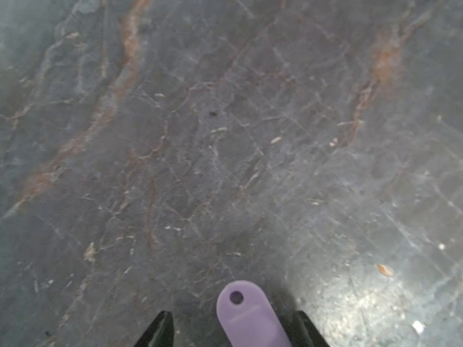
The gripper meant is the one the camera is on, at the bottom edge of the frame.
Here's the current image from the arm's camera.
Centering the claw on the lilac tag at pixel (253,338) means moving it 11 millimetres right and 2 millimetres down.
